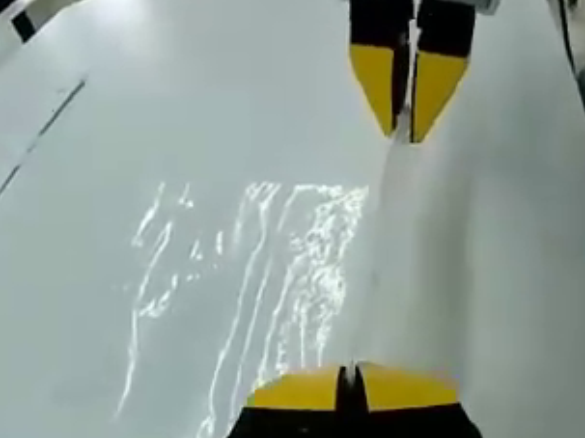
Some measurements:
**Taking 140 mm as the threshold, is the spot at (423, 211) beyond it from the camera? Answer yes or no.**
Yes

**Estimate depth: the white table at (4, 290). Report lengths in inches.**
Somewhere near 11.7 in.

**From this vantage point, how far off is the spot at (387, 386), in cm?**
About 9.3 cm.

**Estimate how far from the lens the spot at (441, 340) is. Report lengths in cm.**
17.5 cm, roughly.

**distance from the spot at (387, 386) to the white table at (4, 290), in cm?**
Around 34.9 cm.

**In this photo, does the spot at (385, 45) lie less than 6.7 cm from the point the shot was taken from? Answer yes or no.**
No

